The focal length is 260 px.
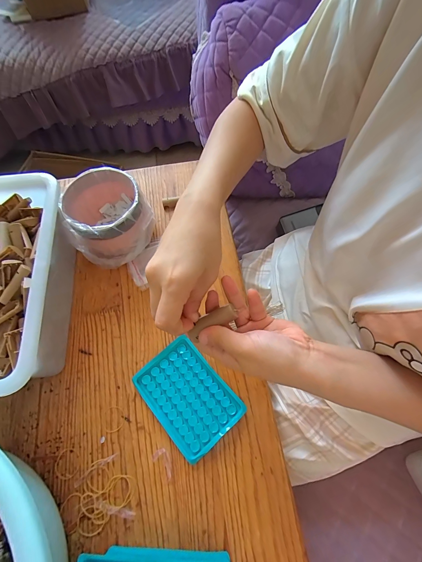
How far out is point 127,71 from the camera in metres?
0.849

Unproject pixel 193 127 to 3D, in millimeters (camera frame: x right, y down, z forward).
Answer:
(-77, -663, 1135)

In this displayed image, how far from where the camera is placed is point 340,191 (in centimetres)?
26.8

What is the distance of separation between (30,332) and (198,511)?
27.9cm

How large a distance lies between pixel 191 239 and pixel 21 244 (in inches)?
10.55

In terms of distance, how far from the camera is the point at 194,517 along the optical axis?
11.89 inches

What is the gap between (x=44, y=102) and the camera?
2.977 ft

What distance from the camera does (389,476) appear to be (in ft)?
1.252

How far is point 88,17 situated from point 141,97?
269 millimetres

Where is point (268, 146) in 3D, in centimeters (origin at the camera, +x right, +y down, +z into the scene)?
(7.0, -16.6, 32.3)

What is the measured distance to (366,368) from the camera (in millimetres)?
245

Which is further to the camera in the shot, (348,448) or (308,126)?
(348,448)

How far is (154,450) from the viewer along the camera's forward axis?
1.082 feet

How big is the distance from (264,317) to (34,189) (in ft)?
1.190

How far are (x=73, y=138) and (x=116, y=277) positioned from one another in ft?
3.280

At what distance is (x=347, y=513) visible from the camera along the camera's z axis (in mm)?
377

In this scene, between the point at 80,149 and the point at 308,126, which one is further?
the point at 80,149

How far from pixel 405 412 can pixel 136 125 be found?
4.039ft

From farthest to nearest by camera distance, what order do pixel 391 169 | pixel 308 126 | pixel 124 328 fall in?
pixel 124 328
pixel 308 126
pixel 391 169

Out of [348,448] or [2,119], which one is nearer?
[348,448]

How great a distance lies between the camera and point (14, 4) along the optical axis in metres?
0.885

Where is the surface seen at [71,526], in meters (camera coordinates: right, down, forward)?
(-0.159, 0.280, 0.299)

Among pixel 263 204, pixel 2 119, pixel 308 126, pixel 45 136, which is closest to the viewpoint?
pixel 308 126
